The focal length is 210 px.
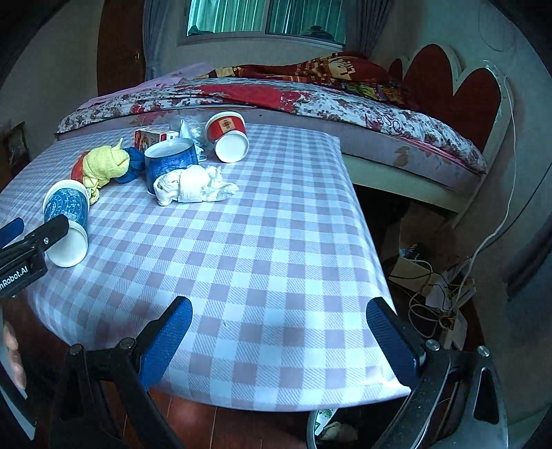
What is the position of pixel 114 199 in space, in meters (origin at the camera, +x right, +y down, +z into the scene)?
(-0.230, -0.054, 0.228)

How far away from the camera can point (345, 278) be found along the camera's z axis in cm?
17.1

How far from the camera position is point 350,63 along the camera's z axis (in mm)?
978

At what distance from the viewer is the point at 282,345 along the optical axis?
12.8 cm

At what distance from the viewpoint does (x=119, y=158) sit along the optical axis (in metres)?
0.211

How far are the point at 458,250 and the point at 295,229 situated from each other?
37.63 inches

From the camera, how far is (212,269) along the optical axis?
0.549ft

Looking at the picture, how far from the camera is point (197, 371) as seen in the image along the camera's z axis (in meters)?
0.109

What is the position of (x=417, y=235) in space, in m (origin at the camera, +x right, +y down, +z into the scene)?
(0.627, -0.011, 0.809)

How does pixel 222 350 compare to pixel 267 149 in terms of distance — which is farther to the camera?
pixel 267 149

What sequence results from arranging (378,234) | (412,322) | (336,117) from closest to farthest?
(336,117) → (412,322) → (378,234)

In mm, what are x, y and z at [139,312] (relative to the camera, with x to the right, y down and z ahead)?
(-106, 57, 130)

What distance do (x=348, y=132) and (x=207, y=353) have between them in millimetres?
611

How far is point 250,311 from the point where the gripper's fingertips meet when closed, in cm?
3.1

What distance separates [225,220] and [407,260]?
681 mm

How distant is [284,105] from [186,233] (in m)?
0.477

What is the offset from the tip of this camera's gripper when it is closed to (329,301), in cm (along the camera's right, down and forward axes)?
(3.9, 1.2, 2.6)

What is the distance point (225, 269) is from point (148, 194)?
16.7 cm

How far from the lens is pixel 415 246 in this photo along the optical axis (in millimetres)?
813

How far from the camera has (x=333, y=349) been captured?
12.7 centimetres

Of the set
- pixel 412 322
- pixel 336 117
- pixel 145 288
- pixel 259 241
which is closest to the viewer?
pixel 145 288

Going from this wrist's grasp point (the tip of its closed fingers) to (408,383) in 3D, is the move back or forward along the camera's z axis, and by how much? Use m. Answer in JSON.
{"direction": "back", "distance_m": 0.074}

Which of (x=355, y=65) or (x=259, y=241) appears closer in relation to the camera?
(x=259, y=241)

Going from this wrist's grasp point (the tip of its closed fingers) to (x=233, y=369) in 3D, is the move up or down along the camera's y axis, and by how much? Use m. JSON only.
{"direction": "down", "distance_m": 0.047}

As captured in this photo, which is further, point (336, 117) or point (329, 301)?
point (336, 117)

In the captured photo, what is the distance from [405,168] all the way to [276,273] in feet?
2.118

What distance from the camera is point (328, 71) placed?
1.027 m
